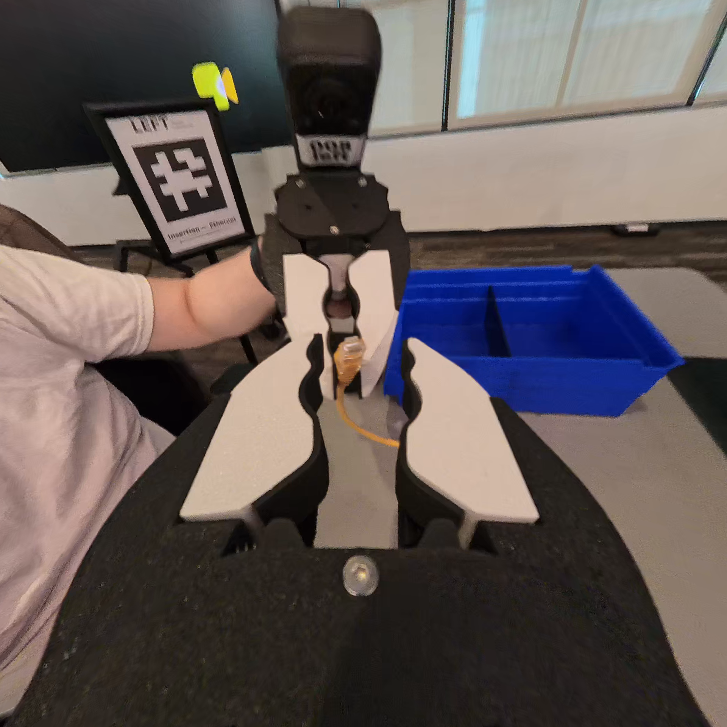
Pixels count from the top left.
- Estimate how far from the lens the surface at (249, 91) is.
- 1260 millimeters
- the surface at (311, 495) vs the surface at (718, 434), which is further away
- the surface at (718, 434)
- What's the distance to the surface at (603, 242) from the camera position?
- 2351 millimeters
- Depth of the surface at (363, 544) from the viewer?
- 296 millimeters
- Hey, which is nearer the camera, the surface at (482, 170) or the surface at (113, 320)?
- the surface at (113, 320)
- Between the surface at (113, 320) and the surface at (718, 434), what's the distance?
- 694 millimeters
